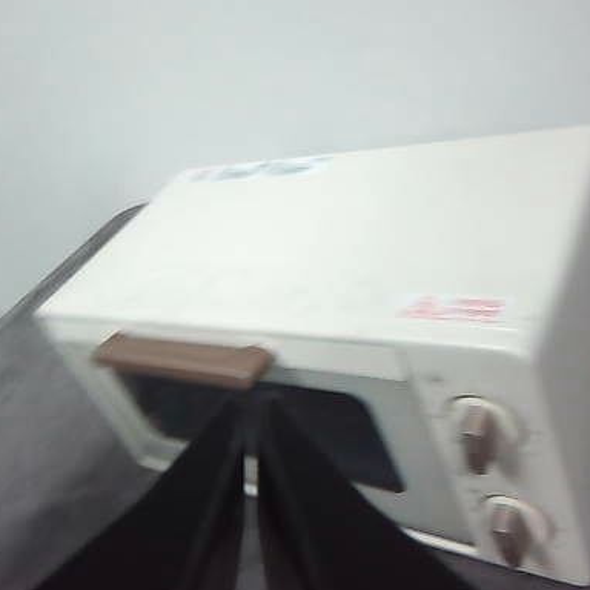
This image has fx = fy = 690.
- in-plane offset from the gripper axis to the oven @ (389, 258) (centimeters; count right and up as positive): 8.0, -7.2
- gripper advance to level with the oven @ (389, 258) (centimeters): 26.0
